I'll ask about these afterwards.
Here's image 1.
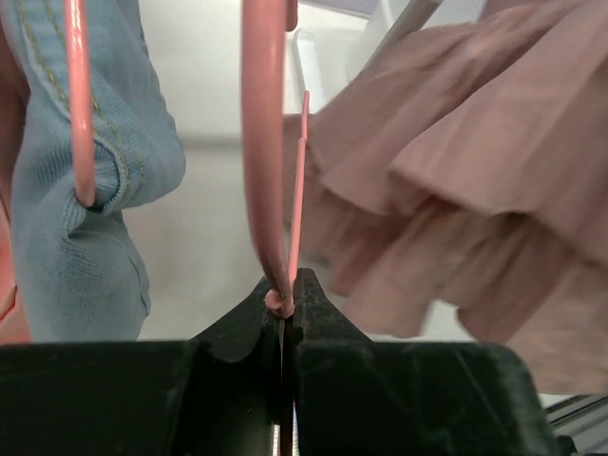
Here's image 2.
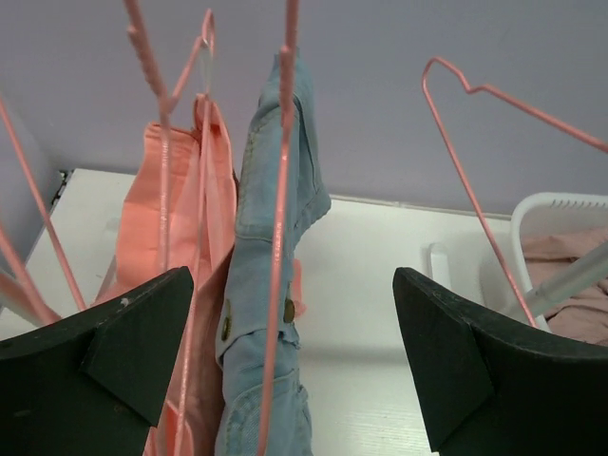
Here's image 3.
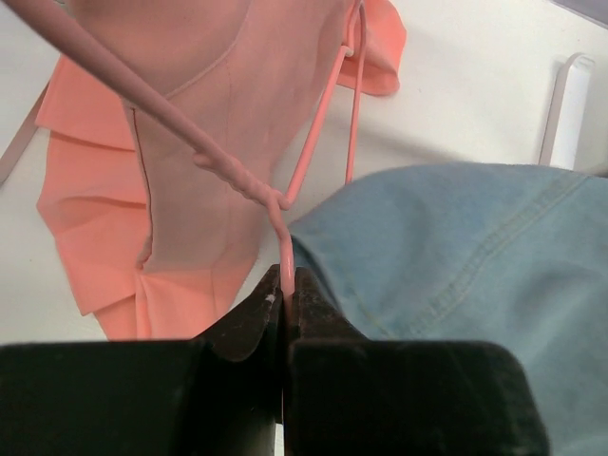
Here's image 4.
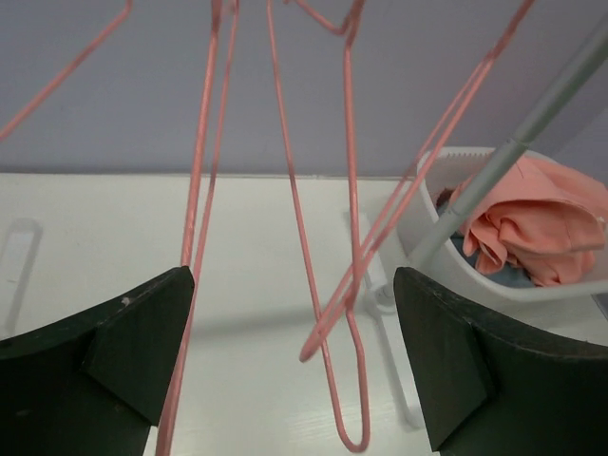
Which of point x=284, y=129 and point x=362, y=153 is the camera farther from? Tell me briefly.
Farther: point x=362, y=153

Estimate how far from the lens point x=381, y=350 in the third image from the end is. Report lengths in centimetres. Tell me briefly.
54.4 cm, roughly.

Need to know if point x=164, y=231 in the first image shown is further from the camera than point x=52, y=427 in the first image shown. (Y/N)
Y

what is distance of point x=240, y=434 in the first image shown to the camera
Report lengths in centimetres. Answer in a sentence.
It's 6.2 cm away.

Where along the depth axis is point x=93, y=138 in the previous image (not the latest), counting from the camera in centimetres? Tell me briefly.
Approximately 33.9 cm.

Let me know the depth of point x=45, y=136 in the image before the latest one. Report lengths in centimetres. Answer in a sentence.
Its depth is about 33.8 cm.

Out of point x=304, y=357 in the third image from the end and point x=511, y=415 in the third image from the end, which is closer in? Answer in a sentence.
I'd say point x=511, y=415 in the third image from the end.

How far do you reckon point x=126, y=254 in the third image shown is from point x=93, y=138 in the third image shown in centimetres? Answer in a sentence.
They're about 11.3 cm apart.

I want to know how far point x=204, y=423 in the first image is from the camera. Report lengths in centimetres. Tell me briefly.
Roughly 4.6 cm from the viewpoint.

